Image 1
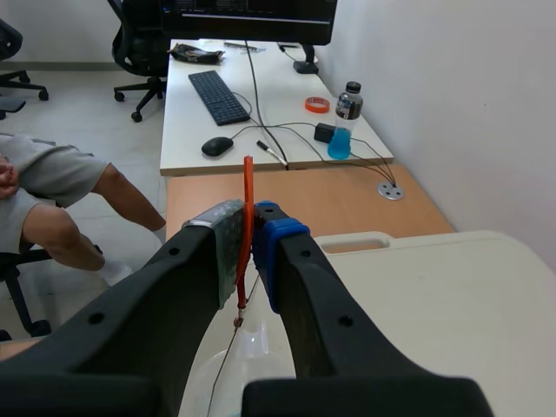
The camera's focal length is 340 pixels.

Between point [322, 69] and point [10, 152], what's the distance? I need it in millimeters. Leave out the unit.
1236
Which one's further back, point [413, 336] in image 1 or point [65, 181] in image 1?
point [65, 181] in image 1
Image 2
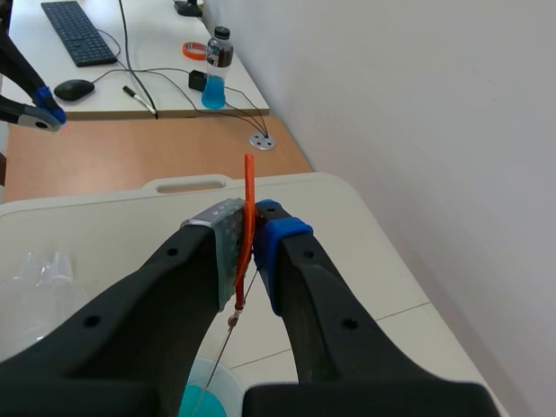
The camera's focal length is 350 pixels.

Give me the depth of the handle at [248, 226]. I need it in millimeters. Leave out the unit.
123
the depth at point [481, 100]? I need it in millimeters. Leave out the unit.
528
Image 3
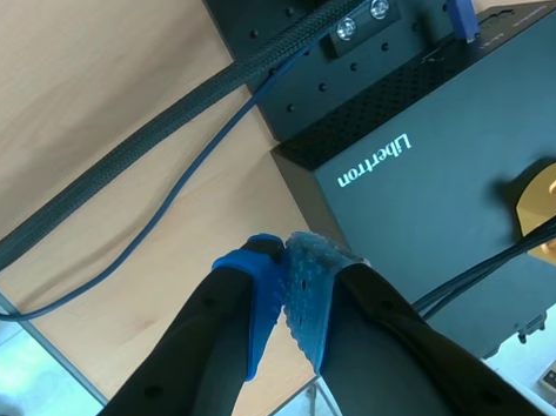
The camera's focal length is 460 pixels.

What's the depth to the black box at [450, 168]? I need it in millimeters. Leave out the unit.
342
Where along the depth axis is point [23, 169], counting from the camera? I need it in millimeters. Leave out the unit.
305
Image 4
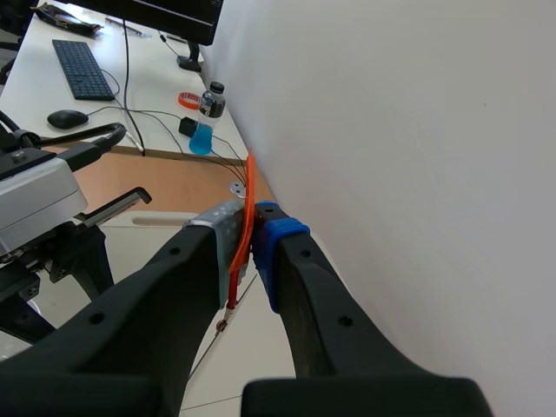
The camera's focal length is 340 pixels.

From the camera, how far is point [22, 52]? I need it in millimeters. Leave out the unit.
1069
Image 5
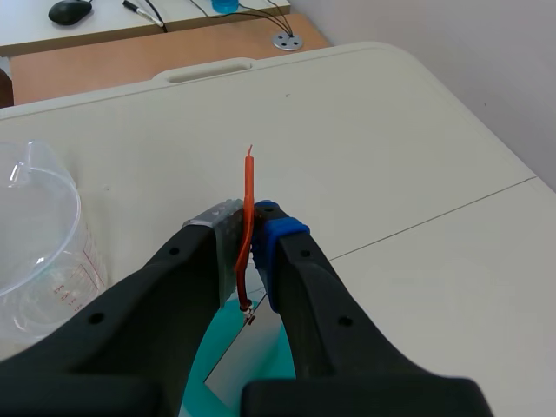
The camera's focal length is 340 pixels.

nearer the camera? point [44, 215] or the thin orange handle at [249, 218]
thin orange handle at [249, 218]
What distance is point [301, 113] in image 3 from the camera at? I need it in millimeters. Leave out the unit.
363
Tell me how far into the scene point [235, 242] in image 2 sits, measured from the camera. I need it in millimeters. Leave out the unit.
118
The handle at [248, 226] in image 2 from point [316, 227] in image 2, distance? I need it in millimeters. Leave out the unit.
410
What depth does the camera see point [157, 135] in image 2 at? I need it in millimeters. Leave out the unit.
896
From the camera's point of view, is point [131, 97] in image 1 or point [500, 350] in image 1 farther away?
point [131, 97] in image 1
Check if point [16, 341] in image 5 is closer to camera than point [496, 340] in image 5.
Yes
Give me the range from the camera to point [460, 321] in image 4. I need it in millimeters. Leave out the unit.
547
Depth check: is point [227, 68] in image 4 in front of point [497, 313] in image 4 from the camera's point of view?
No
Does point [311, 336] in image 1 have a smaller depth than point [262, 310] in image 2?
Yes
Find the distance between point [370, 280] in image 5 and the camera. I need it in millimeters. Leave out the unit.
277
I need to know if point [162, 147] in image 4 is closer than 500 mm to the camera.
No
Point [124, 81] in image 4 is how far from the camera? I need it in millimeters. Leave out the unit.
1168
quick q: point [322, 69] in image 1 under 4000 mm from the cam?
Yes
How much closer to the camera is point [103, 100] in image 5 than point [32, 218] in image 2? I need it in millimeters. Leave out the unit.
73
